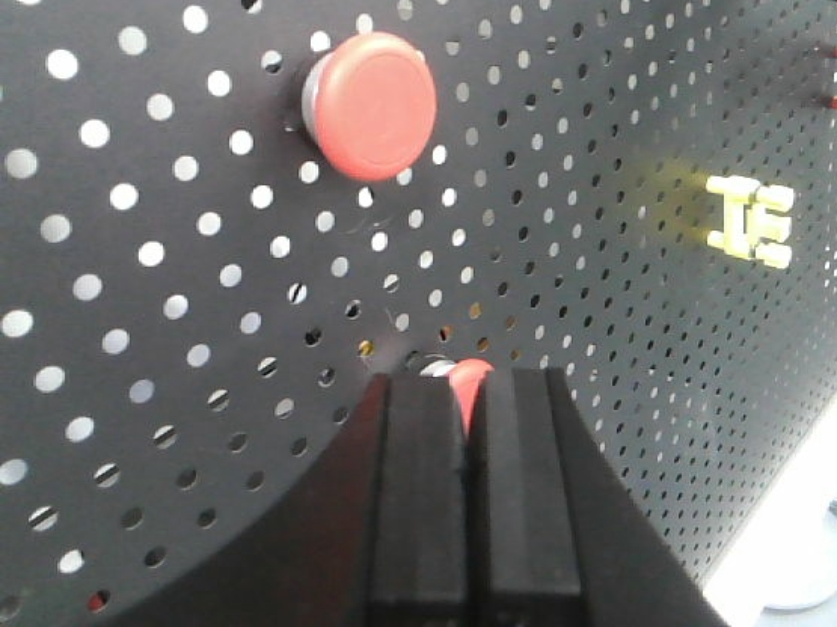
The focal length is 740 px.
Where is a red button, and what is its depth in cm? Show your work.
Pixel: (370, 104)
Edges: (334, 49), (413, 162)
Apparent span = √((413 - 334)² + (162 - 49)²) = 138 px
Physical span ≈ 3.9 cm
Depth = focal length × physical span / apparent span = 740 × 3.9 / 138 = 20.9 cm
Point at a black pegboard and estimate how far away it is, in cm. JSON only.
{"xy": [153, 282], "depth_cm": 19.1}
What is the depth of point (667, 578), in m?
0.068
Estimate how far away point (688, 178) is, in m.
0.381
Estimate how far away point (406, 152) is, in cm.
20.9
